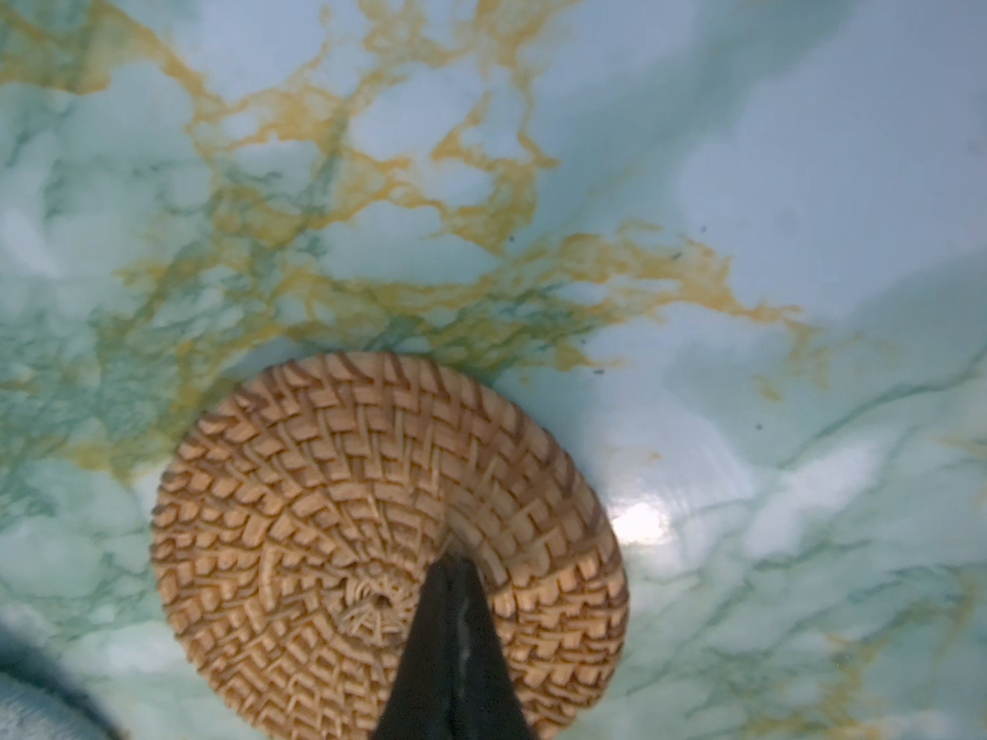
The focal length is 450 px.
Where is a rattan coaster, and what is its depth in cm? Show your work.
Position in the image: (359, 464)
Edges: (152, 550), (616, 543)
Size in the image = sqrt((616 - 152)^2 + (550 - 543)^2) = 464 px
Real size: about 10.0 cm
Distance = focal length * real size / size in the image = 450 * 10.0 / 464 = 9.7 cm
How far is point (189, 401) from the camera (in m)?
0.097
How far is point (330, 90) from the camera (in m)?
0.078
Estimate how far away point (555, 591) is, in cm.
9.0
